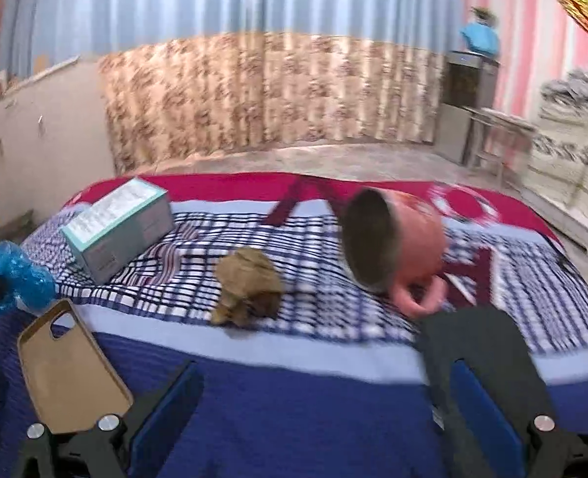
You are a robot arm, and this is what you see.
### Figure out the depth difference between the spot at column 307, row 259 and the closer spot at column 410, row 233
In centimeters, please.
Something like 6.7 centimetres.

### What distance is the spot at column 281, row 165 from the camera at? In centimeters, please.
It's 203.8 centimetres away.

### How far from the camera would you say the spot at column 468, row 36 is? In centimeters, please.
Looks like 183.0 centimetres.

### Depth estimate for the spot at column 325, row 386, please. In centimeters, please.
I'd estimate 16.7 centimetres.

